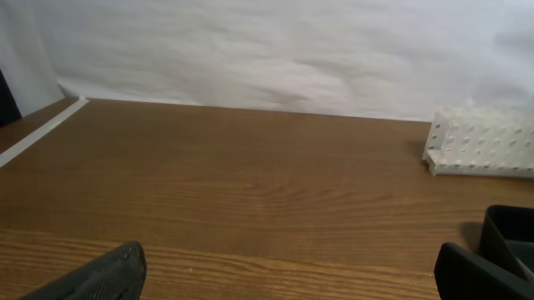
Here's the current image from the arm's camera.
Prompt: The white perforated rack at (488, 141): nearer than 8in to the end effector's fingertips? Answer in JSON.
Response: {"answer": false}

